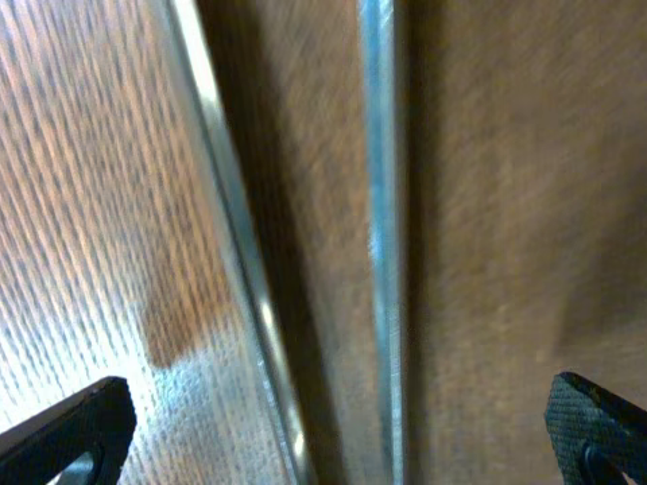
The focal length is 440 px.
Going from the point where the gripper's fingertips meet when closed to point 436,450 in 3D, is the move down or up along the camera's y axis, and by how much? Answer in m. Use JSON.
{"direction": "down", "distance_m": 0.021}

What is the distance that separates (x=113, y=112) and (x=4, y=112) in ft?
0.068

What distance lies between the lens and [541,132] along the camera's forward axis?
0.081m

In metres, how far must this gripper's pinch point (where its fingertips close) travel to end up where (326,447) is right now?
0.027

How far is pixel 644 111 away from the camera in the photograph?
0.079m

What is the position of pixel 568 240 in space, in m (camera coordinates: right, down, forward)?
(0.052, 0.000, 0.089)

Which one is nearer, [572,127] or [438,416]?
[572,127]

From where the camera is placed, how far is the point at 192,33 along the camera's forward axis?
7.7cm

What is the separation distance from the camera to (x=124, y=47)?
0.260ft

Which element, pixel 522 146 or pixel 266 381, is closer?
pixel 522 146

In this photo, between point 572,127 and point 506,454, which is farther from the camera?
point 506,454

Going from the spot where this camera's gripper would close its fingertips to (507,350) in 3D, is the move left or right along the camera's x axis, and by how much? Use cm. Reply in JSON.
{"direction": "right", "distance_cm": 4.0}

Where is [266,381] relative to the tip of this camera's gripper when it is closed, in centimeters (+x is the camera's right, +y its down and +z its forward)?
(-1.7, -0.1, 1.0)

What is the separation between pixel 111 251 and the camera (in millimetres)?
95

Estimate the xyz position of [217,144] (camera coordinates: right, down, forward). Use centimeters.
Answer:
(-2.0, -1.9, 8.4)

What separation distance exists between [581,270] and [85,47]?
10.7 cm

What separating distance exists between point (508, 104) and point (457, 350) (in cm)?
5.5

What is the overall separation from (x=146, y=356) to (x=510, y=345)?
8.5cm

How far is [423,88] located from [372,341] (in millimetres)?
56

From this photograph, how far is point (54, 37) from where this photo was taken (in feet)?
0.260

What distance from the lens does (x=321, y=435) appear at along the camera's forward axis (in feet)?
0.368

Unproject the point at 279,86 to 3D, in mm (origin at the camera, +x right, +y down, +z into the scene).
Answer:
(-8, -29, 81)

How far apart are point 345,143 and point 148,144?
38mm

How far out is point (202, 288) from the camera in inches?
3.82

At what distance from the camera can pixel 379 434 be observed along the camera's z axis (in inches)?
4.38
